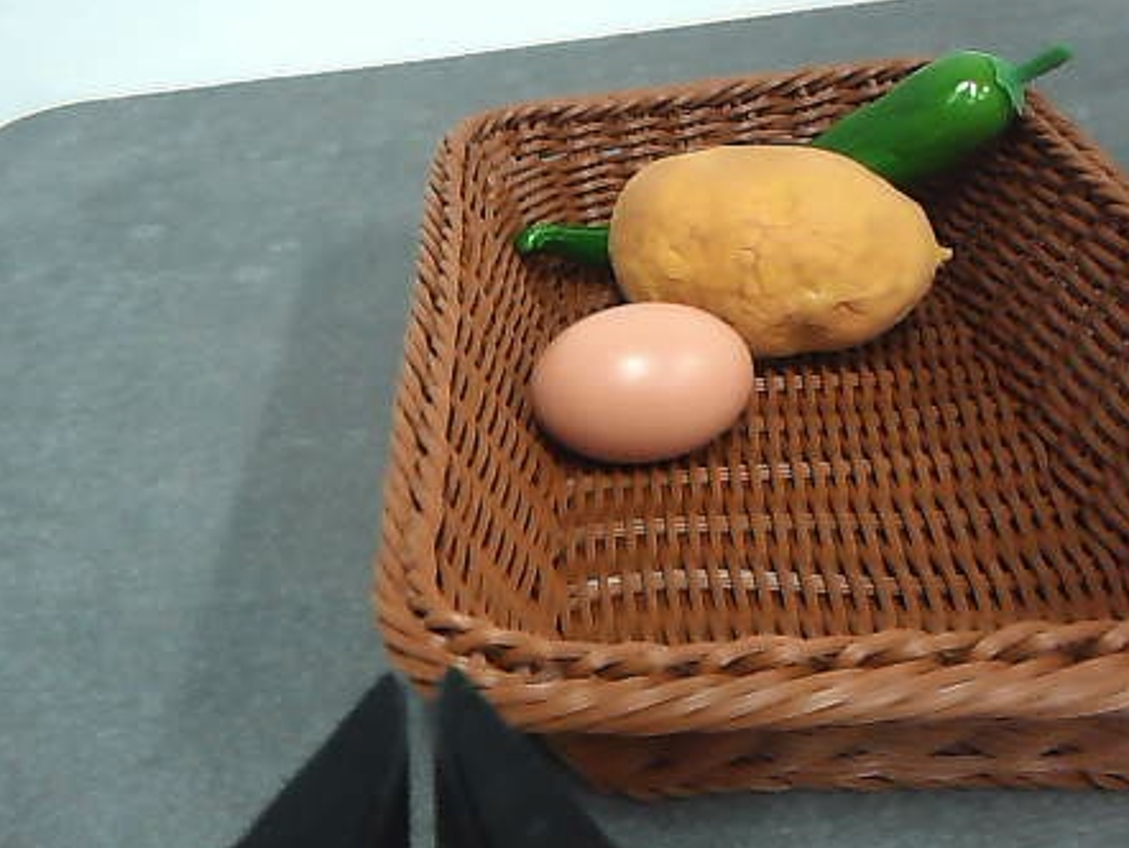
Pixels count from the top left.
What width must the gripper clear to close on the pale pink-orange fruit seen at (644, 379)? 2.4 in
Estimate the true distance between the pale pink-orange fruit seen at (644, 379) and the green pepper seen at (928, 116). 5.7 in
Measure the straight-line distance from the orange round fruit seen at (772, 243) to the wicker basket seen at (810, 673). 6.4 in
